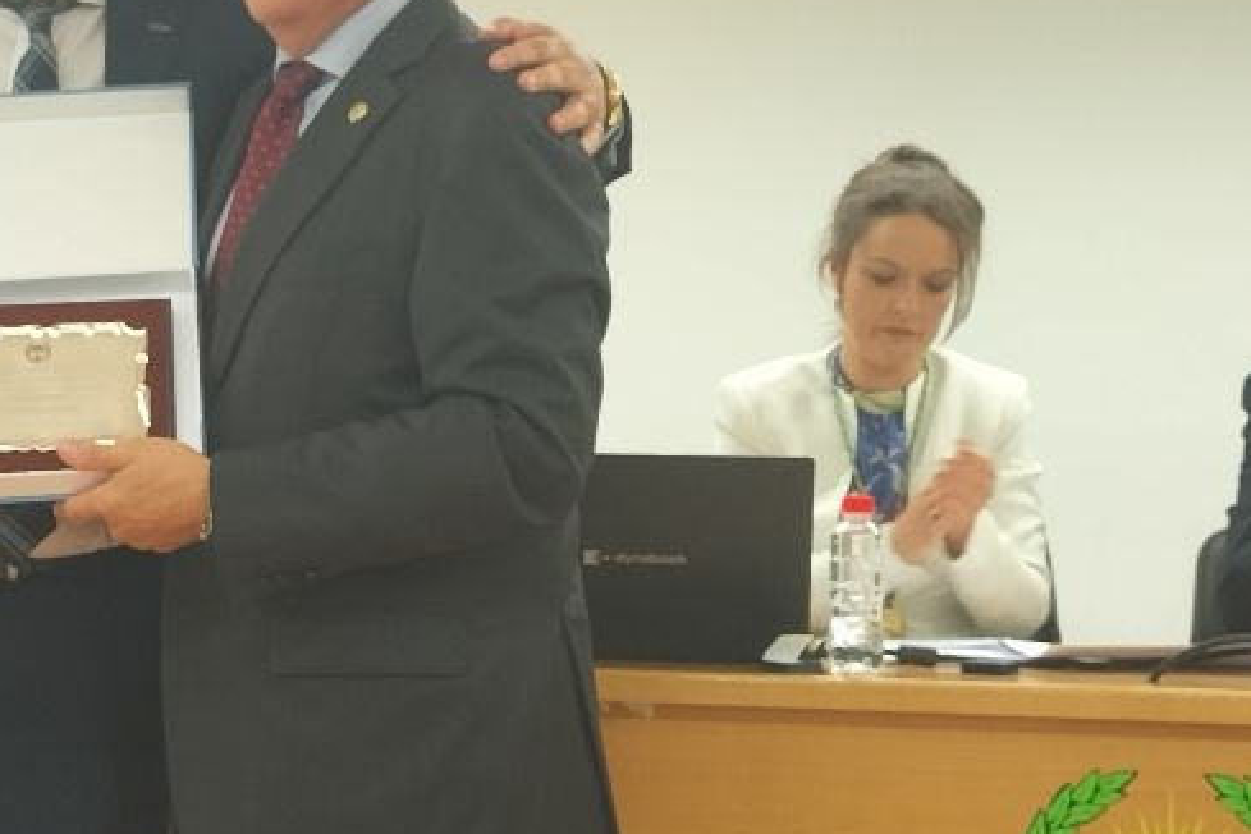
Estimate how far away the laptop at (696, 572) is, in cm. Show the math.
Edges: (581, 559), (810, 559)
Physical size ≈ 24.3 cm
Size in the image = 810 - 581 = 229 px
Focal length ≈ 2160 px
Distance = focal length · physical size / size in the image = 2160 · 24.3 / 229 = 229.2 cm
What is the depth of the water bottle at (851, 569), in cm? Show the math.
Edges: (862, 489), (852, 672)
Physical size ≈ 21.4 cm
Size in the image = √((862 - 852)² + (672 - 489)²) = 183 px
Distance = focal length · physical size / size in the image = 2160 · 21.4 / 183 = 252.6 cm
